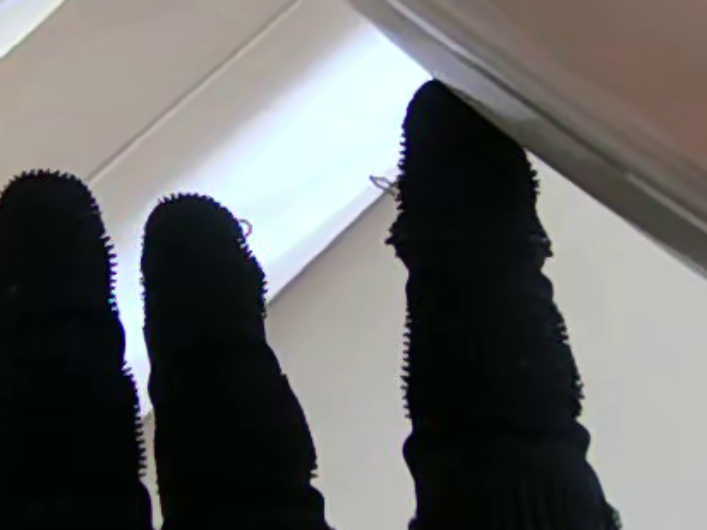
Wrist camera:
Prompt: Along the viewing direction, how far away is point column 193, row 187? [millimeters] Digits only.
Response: 371

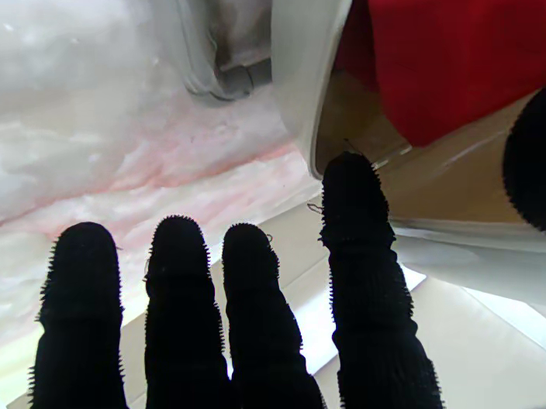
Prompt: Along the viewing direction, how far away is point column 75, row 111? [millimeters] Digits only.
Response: 187

